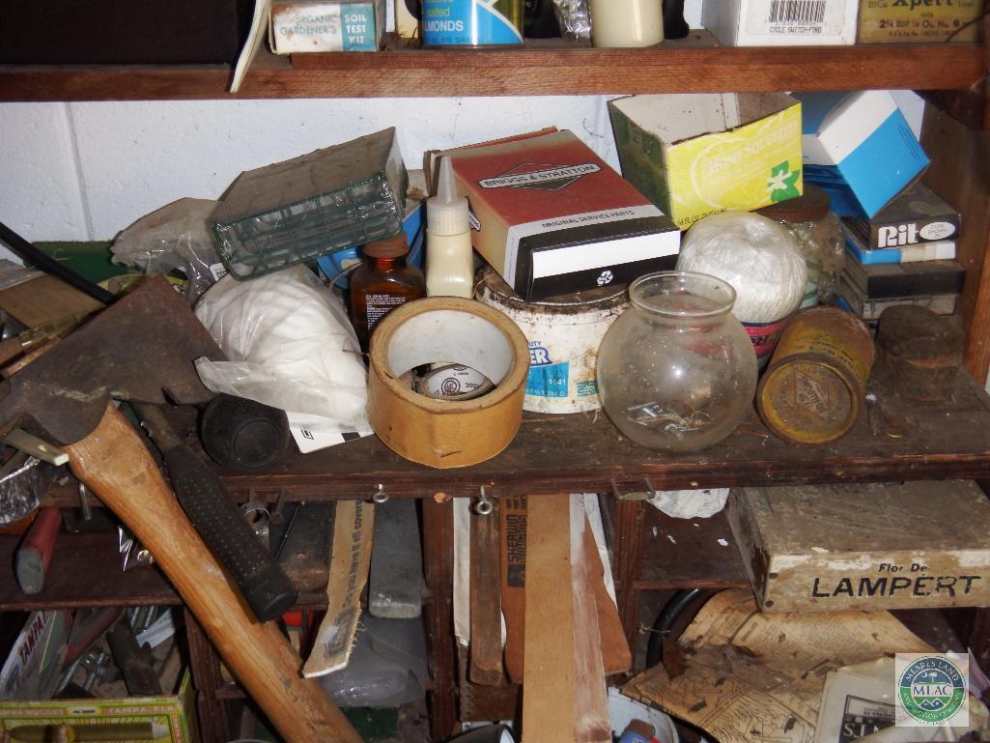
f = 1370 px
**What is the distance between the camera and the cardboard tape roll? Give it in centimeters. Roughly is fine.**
84

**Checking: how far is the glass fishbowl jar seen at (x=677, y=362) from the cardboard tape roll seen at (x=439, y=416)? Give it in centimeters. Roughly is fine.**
16

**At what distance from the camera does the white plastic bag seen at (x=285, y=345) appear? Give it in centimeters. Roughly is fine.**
88

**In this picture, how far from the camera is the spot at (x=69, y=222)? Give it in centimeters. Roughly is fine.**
108

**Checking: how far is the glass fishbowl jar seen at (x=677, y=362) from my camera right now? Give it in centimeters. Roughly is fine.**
89

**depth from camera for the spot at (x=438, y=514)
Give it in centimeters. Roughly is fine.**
91

